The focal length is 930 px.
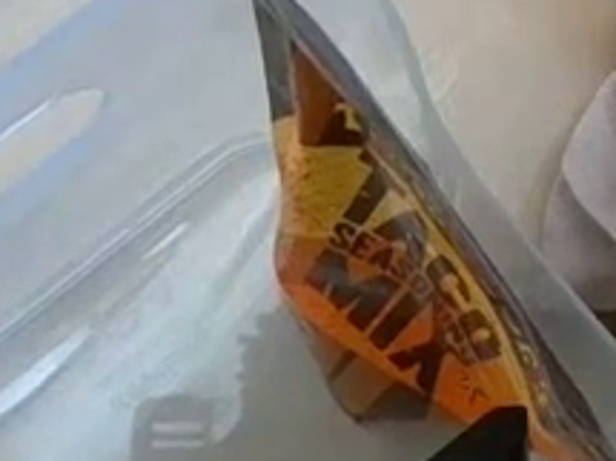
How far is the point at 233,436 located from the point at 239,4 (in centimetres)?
9.9

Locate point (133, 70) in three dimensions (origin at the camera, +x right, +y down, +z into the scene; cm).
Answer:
(-3.7, -3.5, 22.7)

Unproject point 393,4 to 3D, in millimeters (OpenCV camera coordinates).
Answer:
(21, -54, 229)

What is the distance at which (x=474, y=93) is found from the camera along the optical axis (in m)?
0.227

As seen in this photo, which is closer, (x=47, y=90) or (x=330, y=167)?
(x=330, y=167)

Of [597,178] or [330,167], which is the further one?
[597,178]

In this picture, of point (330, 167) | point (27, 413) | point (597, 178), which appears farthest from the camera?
point (27, 413)

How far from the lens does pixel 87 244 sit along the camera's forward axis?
0.223 metres

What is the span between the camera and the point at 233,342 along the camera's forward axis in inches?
8.69

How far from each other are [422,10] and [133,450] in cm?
12.2

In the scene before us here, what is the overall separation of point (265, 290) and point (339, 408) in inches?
1.26

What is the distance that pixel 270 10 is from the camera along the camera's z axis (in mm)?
116

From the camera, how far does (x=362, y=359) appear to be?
0.190m

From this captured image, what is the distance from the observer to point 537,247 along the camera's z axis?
0.723ft

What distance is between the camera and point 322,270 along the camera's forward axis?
6.83 inches

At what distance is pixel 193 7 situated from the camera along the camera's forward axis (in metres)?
0.229

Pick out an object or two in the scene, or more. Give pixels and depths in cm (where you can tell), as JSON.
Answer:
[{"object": "clear tray", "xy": [10, 287]}, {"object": "orange-brown sachet", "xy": [396, 241], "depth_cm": 15.2}]

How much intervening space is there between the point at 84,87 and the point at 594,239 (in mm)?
118
